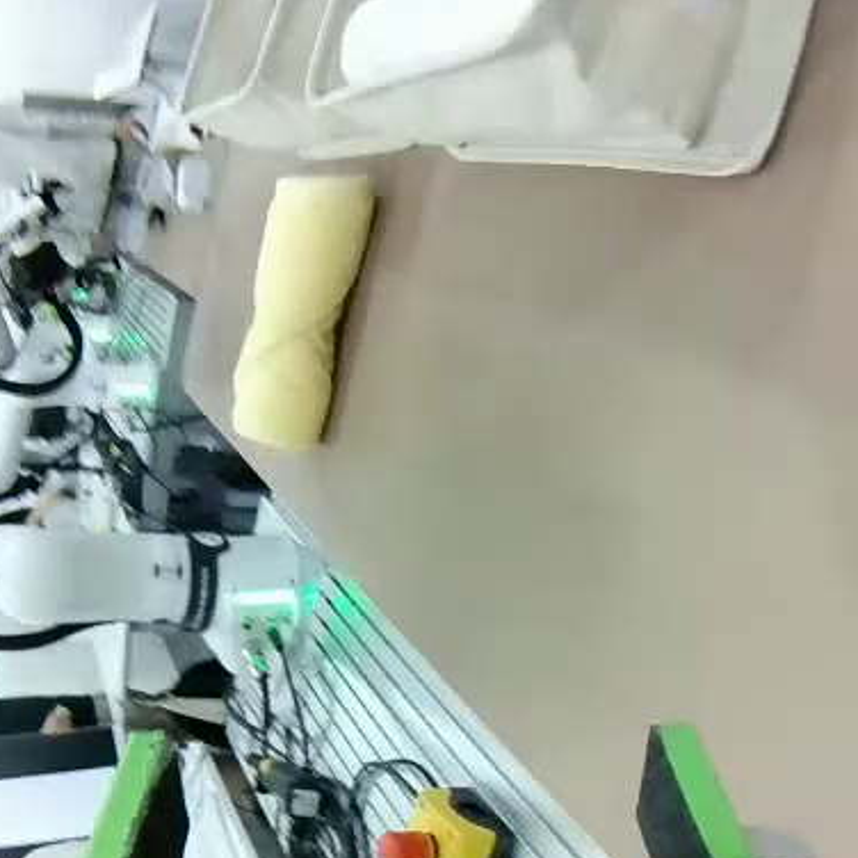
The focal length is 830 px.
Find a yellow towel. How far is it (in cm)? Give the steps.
Location: (318, 222)
Opposite edges: (270, 446), (328, 176)
Span in pixels = sqrt((328 - 270)**2 + (446 - 176)**2) = 276 px
Physical span ~ 21.7 cm
Depth = focal length * physical span / span in pixels = 830 * 21.7 / 276 = 65.3 cm
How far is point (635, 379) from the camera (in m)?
0.383
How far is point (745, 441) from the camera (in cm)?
32.6
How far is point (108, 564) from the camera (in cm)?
92.3
